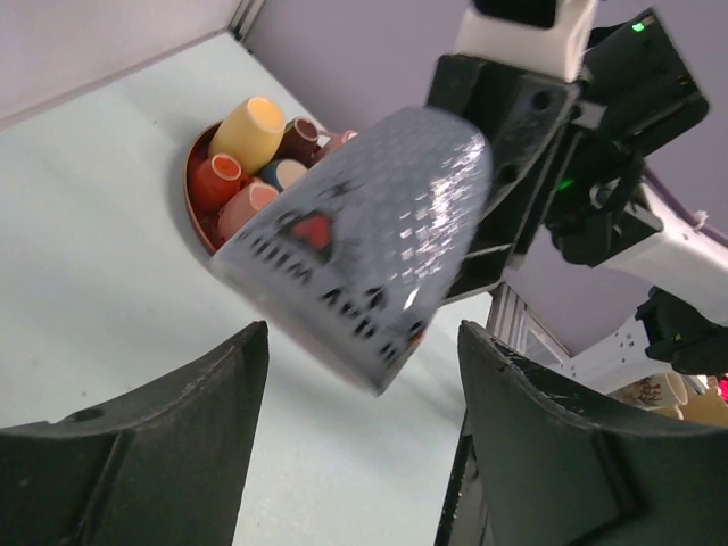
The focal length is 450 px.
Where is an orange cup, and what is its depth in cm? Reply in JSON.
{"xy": [216, 181], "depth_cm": 54.8}
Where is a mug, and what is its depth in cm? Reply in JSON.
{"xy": [248, 135], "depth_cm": 56.6}
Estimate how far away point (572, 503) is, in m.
0.067
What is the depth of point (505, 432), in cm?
9.6
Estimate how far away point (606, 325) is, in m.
0.943
